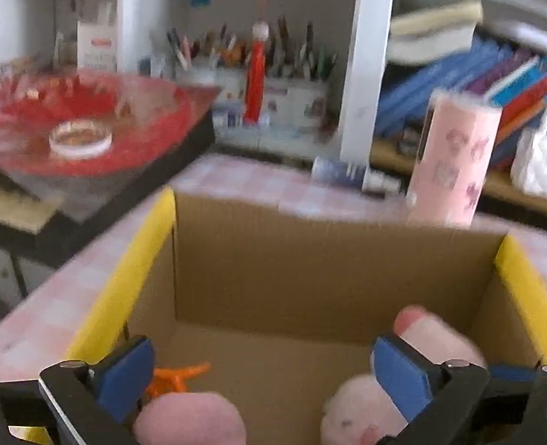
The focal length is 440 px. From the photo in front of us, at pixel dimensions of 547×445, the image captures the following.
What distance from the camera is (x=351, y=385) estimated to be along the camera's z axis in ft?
0.792

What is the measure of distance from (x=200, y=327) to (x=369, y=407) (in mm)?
157

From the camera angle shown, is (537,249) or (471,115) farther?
(537,249)

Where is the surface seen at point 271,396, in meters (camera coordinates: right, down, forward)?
(-0.001, 0.120, 0.288)

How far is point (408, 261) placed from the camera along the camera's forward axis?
28.9 cm

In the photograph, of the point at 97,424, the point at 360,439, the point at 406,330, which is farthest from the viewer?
the point at 406,330

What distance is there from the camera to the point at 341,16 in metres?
0.748

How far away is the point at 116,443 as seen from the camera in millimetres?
64

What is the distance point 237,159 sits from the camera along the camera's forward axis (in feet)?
2.108

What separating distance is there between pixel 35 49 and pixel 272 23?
0.592 m

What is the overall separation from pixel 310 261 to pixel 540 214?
448 mm

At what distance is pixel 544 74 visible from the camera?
0.532m

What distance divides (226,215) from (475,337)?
7.92 inches

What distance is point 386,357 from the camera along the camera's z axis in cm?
13.0

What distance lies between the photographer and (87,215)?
0.411m

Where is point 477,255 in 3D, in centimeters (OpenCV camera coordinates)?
(14.1, 2.2, 28.3)

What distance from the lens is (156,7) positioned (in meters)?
0.745

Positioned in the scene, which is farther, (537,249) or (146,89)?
(146,89)

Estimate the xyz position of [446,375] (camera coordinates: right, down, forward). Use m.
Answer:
(0.043, 0.037, 0.098)

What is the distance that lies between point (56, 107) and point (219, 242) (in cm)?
44.4

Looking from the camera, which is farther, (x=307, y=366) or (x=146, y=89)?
(x=146, y=89)

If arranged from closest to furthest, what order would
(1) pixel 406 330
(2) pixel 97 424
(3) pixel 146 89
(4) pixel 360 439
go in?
1. (2) pixel 97 424
2. (4) pixel 360 439
3. (1) pixel 406 330
4. (3) pixel 146 89

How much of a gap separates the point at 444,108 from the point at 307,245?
0.815 feet
